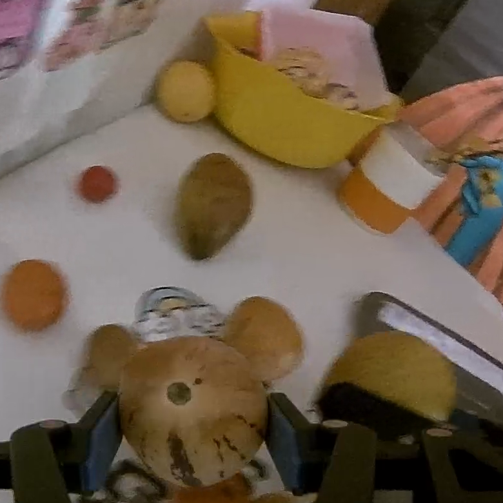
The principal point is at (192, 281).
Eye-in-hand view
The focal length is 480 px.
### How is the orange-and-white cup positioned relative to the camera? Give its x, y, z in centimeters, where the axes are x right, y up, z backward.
(19.4, 10.7, -43.0)

